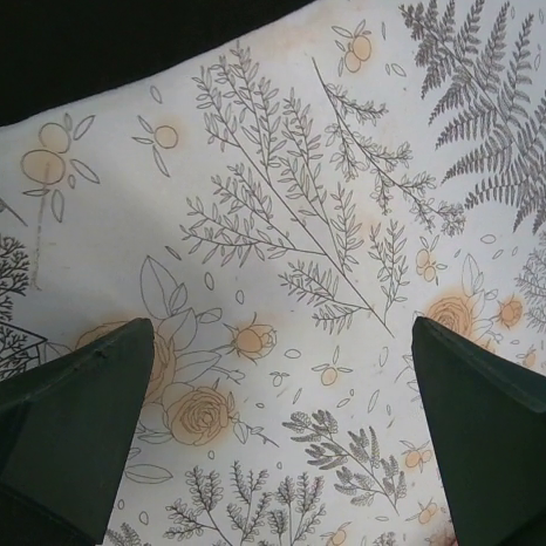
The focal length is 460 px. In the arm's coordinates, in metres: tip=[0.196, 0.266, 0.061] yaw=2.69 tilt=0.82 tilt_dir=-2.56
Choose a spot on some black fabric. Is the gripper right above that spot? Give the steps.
Black fabric: at (13, 50)
Spot straight below the gripper: (228, 297)
Gap right in the image ≈ -0.069 m
Gap up in the image ≈ 0.082 m
Image right, in the arm's axes = (cos(yaw), sin(yaw)) = (cos(2.69), sin(2.69)) = (-0.900, 0.436)
Image up, in the arm's axes = (-sin(yaw), cos(yaw)) = (-0.436, -0.900)
Move = gap right × image right + gap up × image up = -0.069 × (-0.900, 0.436) + 0.082 × (-0.436, -0.900) = (0.026, -0.104) m
Target = tip + move = (0.196, 0.266) + (0.026, -0.104) = (0.222, 0.162) m
Length of the move = √(0.026² + (-0.104)²) = 0.107 m
Lined up (within 0.02 m)? 0.107 ≥ 0.02, so no
